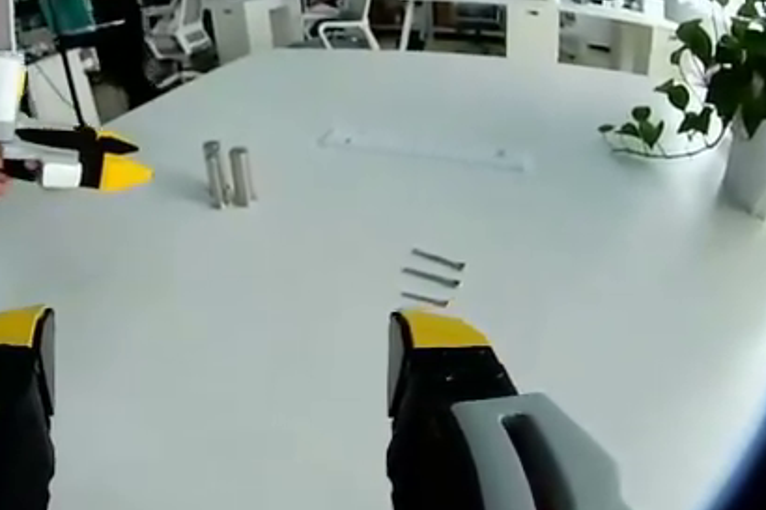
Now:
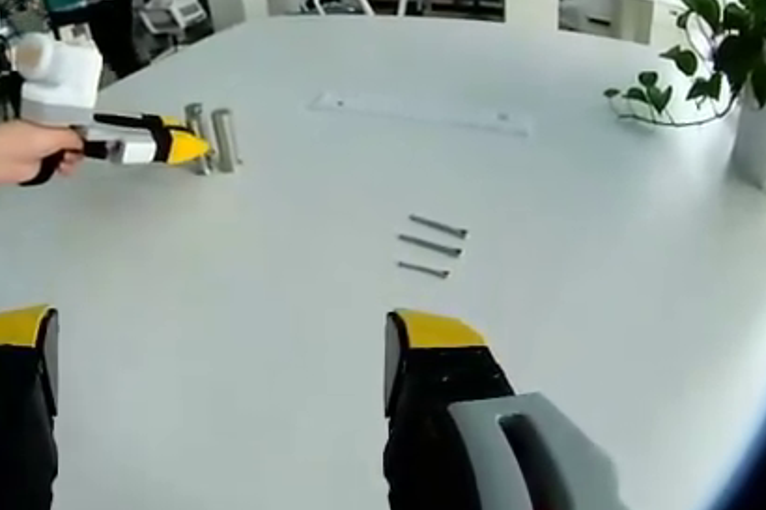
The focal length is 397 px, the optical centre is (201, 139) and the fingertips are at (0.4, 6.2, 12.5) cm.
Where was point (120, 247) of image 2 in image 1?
[135, 275]
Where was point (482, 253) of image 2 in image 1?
[481, 283]
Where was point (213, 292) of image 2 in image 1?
[228, 319]
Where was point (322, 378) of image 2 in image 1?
[328, 396]
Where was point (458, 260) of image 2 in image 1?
[457, 290]
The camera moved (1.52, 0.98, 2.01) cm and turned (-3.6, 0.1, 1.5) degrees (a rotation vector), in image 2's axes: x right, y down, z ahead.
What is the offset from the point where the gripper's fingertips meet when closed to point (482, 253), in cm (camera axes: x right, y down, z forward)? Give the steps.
In image 1: (481, 283)
Lens distortion: too large to triangulate
Depth ≈ 23.2 cm
Right of the camera ≈ 20.9 cm
Down from the camera ≈ 8.4 cm
Offset = (right, down, depth) - fingertips = (20.9, 8.4, 23.2) - (0.4, 6.2, 12.5) = (20.5, 2.2, 10.7) cm
If I closed now, would that point be between the fingertips? no
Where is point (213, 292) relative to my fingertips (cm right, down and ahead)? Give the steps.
In image 1: (228, 319)
Lens distortion: too large to triangulate
Depth ≈ 27.0 cm
Right of the camera ≈ 0.9 cm
Down from the camera ≈ 10.9 cm
Offset = (right, down, depth) - fingertips = (0.9, 10.9, 27.0) - (0.4, 6.2, 12.5) = (0.5, 4.7, 14.5) cm
If I closed now, would that point be between the fingertips? no
